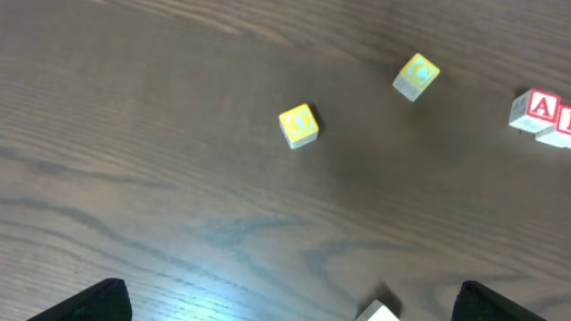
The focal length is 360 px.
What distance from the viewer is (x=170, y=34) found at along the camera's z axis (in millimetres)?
398

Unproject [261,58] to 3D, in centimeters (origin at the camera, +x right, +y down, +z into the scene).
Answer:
(-2.6, -11.1, 39.0)

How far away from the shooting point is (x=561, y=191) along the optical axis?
1.159ft

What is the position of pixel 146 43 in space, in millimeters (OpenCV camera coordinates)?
(-153, -129, 396)

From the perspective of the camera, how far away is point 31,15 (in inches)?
15.98

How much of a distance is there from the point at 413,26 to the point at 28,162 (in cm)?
43.6

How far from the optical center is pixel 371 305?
0.32 metres

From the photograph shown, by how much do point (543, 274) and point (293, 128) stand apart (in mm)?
282

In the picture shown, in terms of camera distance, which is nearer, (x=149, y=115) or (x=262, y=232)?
(x=262, y=232)

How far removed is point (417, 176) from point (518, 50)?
0.607ft

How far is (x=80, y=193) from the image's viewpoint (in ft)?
1.18

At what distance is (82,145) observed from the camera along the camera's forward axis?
0.37 metres

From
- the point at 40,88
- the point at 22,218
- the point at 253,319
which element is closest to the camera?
the point at 253,319

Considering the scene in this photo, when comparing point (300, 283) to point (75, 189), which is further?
point (75, 189)

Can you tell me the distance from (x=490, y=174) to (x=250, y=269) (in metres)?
0.26

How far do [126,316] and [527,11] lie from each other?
48.6 centimetres

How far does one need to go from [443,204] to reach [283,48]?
23.5 centimetres

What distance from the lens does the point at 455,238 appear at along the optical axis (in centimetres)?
34.5

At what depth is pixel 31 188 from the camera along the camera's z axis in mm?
361

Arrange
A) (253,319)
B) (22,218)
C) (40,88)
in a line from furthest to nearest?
(40,88) → (22,218) → (253,319)

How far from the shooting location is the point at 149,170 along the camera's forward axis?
14.32 inches

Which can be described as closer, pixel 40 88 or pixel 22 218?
pixel 22 218

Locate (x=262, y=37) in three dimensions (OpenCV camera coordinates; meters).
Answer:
(-0.025, -0.135, 0.396)
